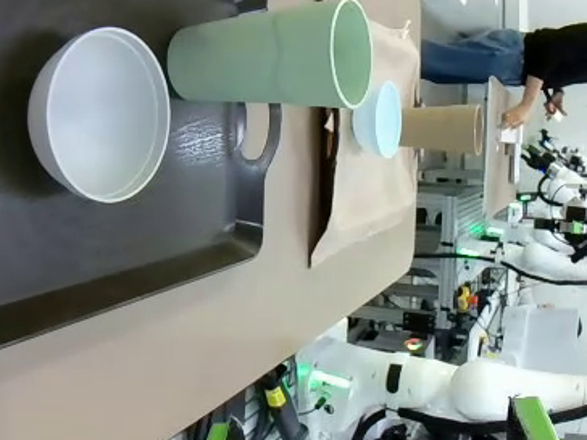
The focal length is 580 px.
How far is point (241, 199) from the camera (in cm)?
67.5
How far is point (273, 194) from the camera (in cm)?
78.5
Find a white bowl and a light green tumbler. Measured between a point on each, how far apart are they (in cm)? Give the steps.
White bowl: pixel (99, 100), depth ≈ 41.2 cm
Light green tumbler: pixel (307, 53), depth ≈ 46.3 cm
Difference across the image ≈ 16.2 cm
Depth difference = 46.3 - 41.2 = 5.1 cm
Distance = sqrt(difference across the image^2 + depth difference^2) = sqrt(16.2^2 + 5.1^2) = 17.0 cm
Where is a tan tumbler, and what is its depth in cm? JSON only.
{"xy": [450, 129], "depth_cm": 116.2}
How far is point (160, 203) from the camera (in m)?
0.56
